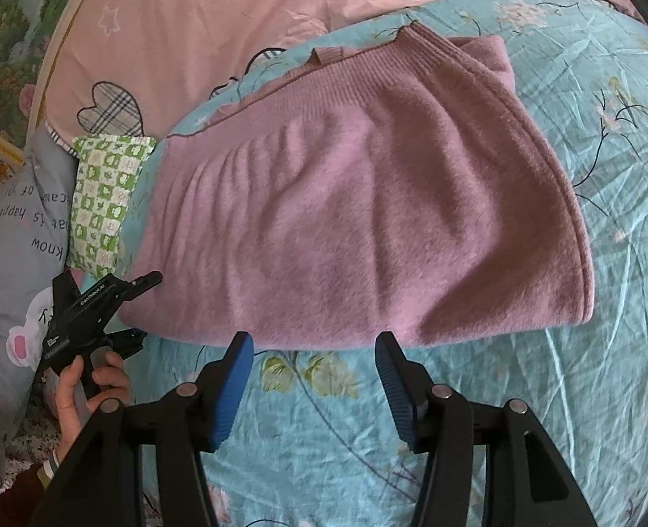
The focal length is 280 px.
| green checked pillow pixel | (106, 204) |
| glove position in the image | not in view |
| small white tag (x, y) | no small white tag in view |
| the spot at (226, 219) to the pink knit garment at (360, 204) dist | 5.4 inches |
